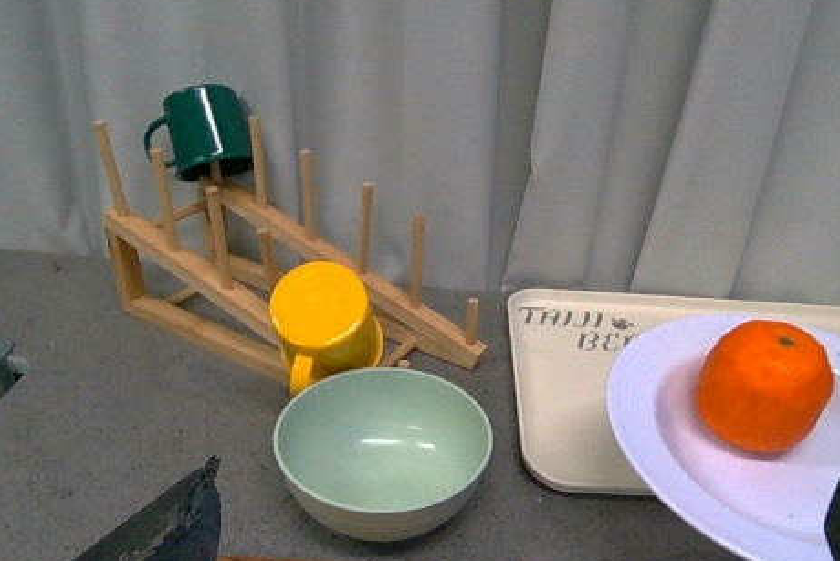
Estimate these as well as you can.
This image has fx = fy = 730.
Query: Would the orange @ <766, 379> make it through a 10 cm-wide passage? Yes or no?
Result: Yes.
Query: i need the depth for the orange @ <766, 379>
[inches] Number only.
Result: 17.2
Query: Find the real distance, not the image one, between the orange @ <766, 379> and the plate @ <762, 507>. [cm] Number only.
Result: 8.2
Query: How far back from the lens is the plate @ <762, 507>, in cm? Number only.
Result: 45.4
